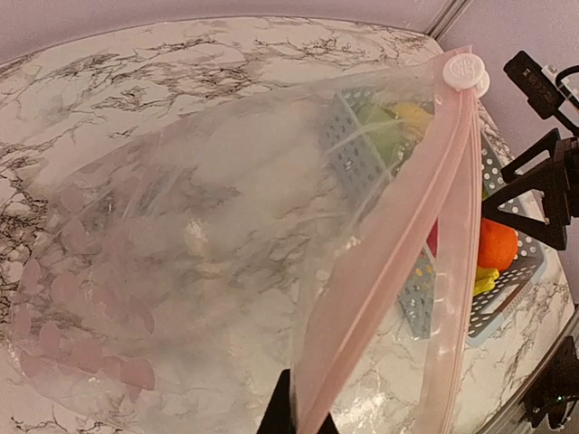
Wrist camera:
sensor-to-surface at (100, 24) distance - 34.2 cm
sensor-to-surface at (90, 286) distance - 23.4 cm
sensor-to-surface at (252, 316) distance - 26.9 cm
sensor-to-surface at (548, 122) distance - 44.0 cm
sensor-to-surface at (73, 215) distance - 25.0 cm
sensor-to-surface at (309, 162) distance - 34.9 cm
